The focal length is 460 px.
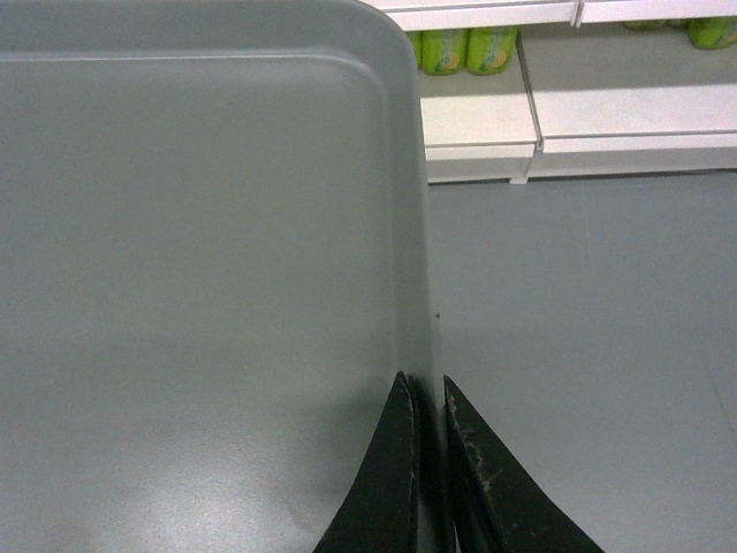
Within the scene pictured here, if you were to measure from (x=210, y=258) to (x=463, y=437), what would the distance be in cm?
8.1

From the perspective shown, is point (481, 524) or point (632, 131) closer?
point (481, 524)

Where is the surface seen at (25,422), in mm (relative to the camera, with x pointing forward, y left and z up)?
(103, 79, -31)

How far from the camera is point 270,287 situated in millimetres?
118

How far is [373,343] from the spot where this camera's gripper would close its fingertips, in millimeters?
16

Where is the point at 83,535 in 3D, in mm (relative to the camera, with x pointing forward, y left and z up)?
(91, 59, -51)

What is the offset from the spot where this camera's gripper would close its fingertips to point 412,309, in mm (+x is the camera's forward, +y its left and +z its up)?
(4, 1, 17)

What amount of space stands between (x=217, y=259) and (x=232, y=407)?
0.130ft

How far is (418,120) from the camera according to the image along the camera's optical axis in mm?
127

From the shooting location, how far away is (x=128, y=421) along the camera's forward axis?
102 mm

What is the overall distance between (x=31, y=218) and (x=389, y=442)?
117mm

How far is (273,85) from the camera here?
0.147 m

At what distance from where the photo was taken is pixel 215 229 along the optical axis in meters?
0.126

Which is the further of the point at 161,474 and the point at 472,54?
the point at 472,54

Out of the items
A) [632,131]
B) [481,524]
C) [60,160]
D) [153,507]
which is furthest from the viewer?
[632,131]

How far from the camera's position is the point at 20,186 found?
13.0 centimetres

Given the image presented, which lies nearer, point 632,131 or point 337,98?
point 337,98

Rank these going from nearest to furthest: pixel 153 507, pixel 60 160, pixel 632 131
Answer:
pixel 153 507 < pixel 60 160 < pixel 632 131

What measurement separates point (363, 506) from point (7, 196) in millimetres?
130

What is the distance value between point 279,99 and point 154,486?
0.113m

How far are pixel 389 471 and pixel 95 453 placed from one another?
0.070 meters

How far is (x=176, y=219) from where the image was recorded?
0.416ft

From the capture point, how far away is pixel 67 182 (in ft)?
0.429

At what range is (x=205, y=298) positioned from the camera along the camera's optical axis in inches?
4.58

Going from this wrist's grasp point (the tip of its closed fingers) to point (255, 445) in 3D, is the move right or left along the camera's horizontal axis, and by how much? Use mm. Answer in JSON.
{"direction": "left", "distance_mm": 35}

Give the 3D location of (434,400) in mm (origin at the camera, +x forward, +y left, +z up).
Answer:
(88, -11, -22)

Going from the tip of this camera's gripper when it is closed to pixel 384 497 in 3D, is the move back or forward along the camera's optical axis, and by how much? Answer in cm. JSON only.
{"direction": "back", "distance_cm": 3.5}
